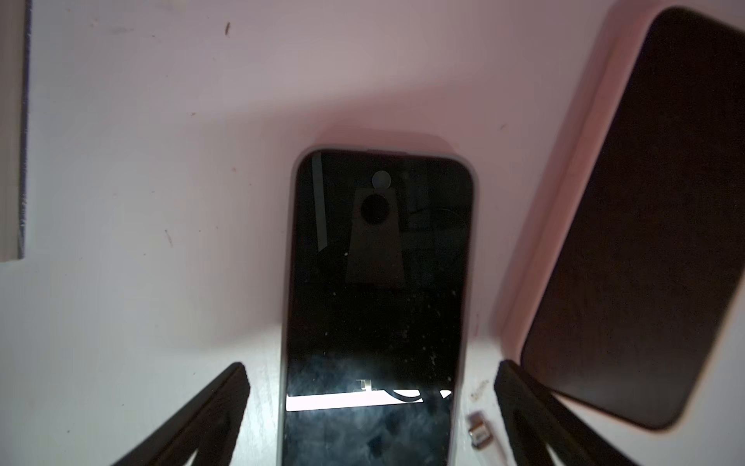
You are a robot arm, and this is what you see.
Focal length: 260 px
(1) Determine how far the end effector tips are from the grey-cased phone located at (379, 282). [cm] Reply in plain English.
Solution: The straight-line distance between the gripper tips and the grey-cased phone is 3 centimeters.
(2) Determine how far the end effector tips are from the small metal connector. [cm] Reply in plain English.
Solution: The straight-line distance between the gripper tips and the small metal connector is 7 centimeters.
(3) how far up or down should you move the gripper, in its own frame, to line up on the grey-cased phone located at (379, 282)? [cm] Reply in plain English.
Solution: The gripper's vertical error to the grey-cased phone located at (379, 282), expressed in its own frame, is 2 centimeters up.
